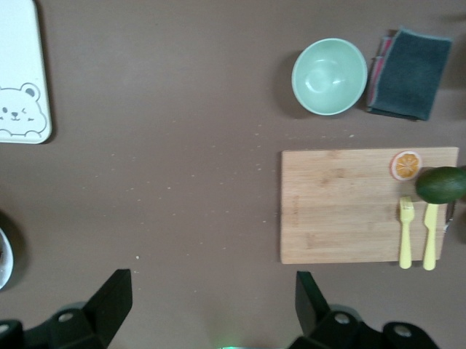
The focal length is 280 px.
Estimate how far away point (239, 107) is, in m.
0.52
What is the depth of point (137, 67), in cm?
50.7
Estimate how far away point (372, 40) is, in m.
0.49
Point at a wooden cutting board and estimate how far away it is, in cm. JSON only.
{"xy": [342, 194], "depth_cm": 54.3}
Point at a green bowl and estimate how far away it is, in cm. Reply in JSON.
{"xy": [329, 76], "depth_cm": 49.1}
